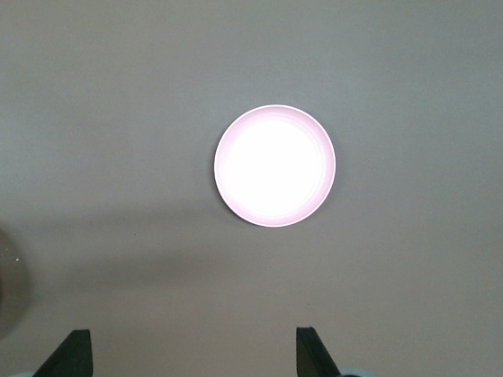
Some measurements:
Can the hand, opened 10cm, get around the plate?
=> nope
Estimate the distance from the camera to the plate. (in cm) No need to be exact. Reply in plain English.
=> The range from the camera to the plate is 58cm.
